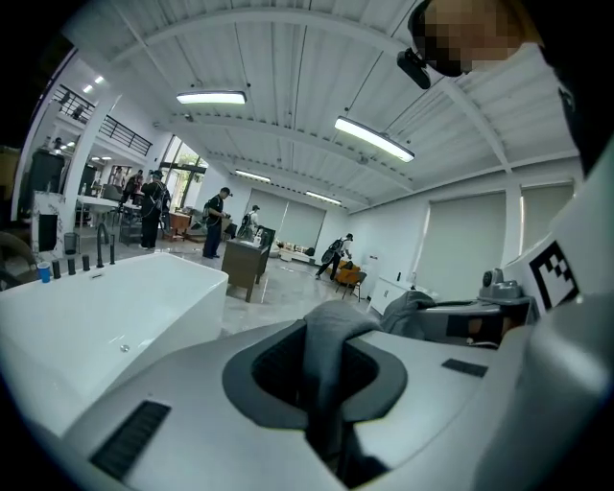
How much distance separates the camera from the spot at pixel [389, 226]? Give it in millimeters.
The spot at pixel [389, 226] sits about 3438 mm away.
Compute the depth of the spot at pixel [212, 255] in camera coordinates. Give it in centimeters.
298.8 cm from the camera.
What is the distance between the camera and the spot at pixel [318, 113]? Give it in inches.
Its depth is about 66.4 in.
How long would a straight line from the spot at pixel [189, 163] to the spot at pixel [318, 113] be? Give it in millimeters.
Approximately 5005 mm.
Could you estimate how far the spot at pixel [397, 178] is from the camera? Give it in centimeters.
About 251.9 cm from the camera.
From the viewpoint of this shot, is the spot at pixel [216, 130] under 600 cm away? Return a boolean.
True
